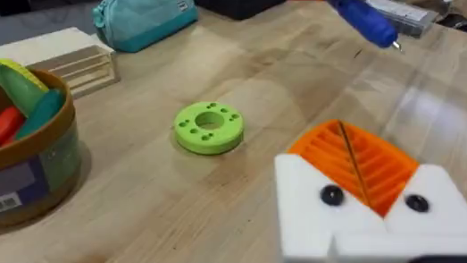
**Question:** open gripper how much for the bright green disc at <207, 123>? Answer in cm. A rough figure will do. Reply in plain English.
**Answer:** Measured across, the bright green disc at <207, 123> comes to 8 centimeters.

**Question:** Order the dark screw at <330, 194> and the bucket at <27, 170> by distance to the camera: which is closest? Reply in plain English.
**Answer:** Of the dark screw at <330, 194> and the bucket at <27, 170>, the camera is closer to the dark screw.

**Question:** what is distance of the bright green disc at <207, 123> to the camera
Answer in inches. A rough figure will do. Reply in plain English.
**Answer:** The depth of the bright green disc at <207, 123> is 17 inches.

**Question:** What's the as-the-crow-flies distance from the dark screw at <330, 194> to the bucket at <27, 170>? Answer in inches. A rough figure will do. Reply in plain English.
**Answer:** The Euclidean distance from the dark screw at <330, 194> to the bucket at <27, 170> measures 10 inches.

